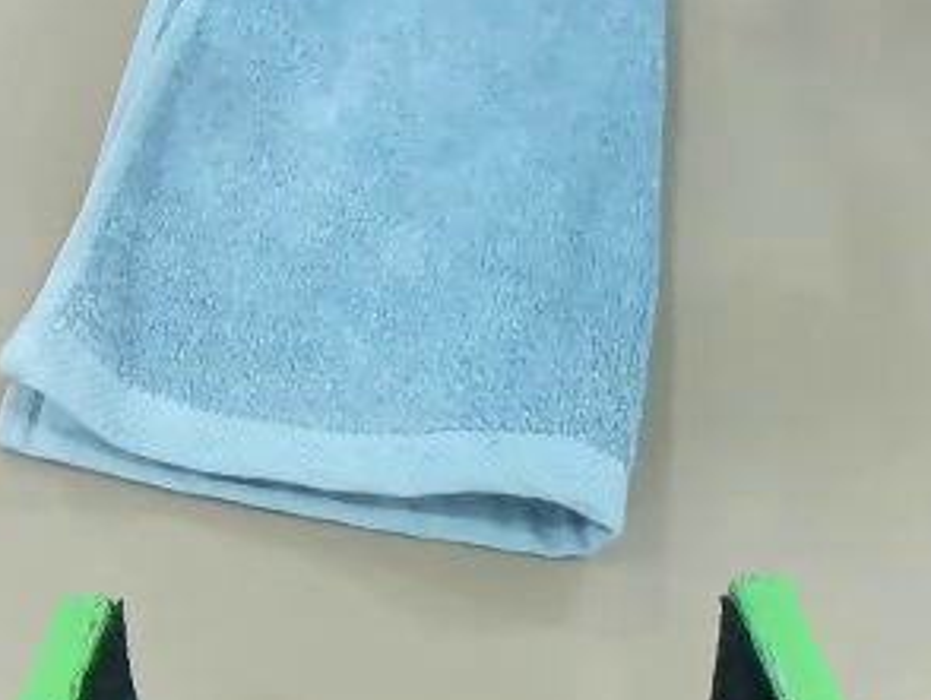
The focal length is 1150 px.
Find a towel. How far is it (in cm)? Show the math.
Location: (365, 131)
Opposite edges: (128, 72), (662, 161)
Size in pixels = √((662 - 128)² + (161 - 72)²) = 541 px
True size ≈ 17.4 cm
Depth = focal length × true size / size in pixels = 1150 × 17.4 / 541 = 37.0 cm
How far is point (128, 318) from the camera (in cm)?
31.2
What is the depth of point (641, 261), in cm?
33.9
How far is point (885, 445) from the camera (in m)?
0.32
